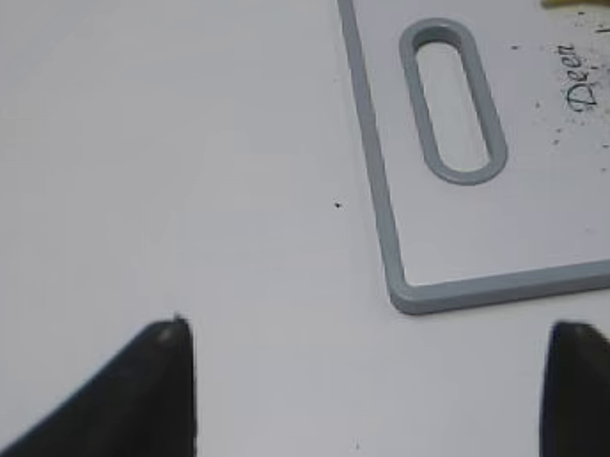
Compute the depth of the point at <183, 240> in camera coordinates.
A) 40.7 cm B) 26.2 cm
A
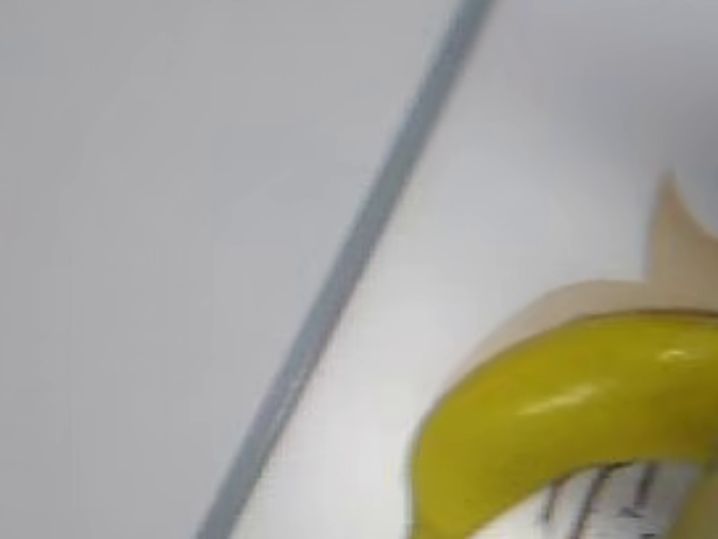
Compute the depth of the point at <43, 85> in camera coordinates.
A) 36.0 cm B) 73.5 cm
A
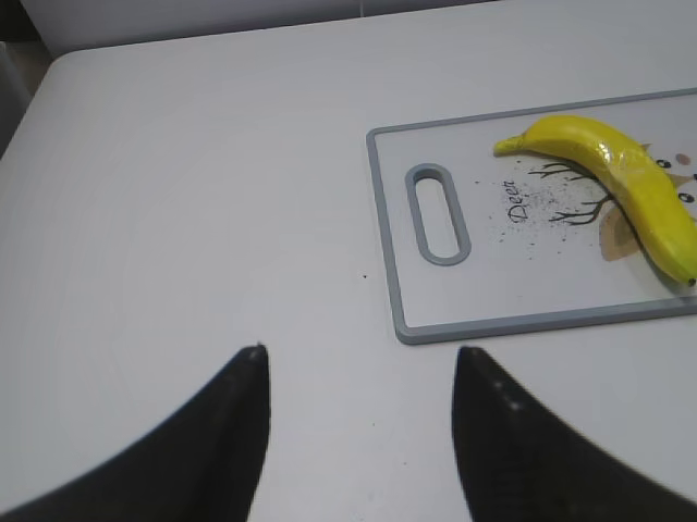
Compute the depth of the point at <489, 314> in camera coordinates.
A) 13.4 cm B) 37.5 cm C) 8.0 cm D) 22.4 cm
B
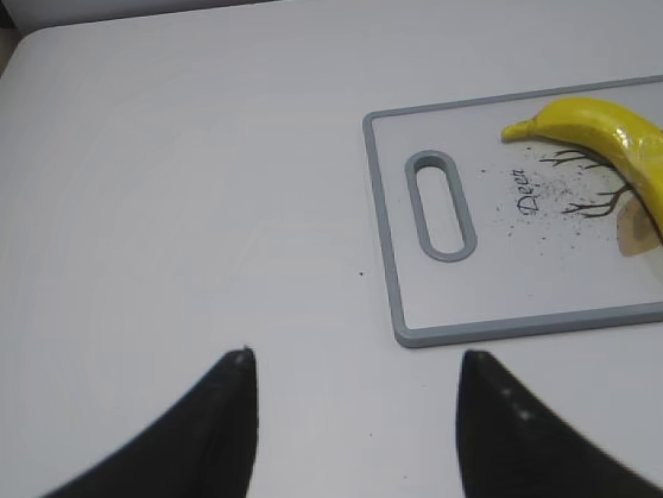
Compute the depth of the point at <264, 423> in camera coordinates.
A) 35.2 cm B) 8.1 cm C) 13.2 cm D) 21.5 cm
A
